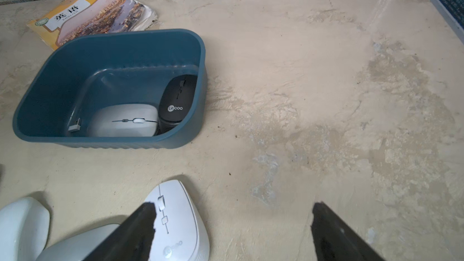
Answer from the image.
L/R of the pale grey mouse at (124,121) w.r.t. gripper ... left
the white mouse at (177,232) vertical displacement from fingertip boresight, wrist camera (cm) ... 10.6 down
fingertip-to-black mouse at (175,102) distance (cm) ... 19.6
